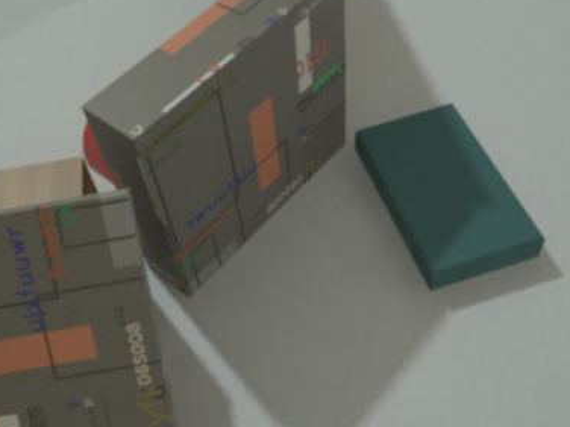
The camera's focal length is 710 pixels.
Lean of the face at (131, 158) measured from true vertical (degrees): 0°
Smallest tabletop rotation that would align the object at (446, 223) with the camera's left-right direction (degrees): 72°
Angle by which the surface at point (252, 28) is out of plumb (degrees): 89°
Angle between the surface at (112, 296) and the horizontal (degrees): 48°
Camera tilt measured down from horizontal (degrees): 53°
